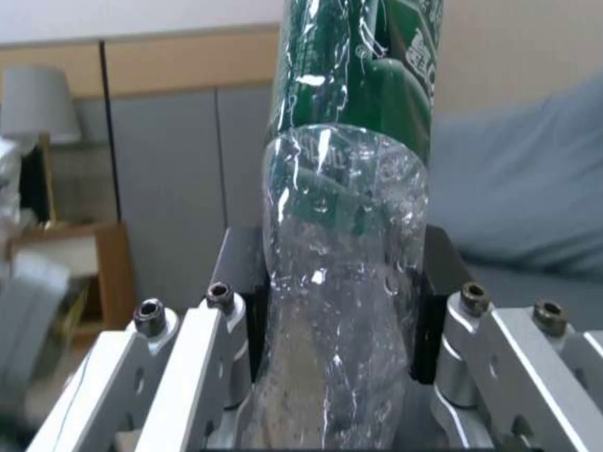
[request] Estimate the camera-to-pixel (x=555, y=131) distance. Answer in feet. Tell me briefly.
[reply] Depth: 2.8ft.
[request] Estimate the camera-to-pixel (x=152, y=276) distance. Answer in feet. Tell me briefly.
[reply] Depth: 5.9ft.
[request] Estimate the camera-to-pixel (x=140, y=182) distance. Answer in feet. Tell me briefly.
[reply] Depth: 5.8ft.
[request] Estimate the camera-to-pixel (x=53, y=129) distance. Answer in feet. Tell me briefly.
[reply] Depth: 5.2ft.
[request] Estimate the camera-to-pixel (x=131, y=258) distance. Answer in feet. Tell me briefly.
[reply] Depth: 5.8ft.
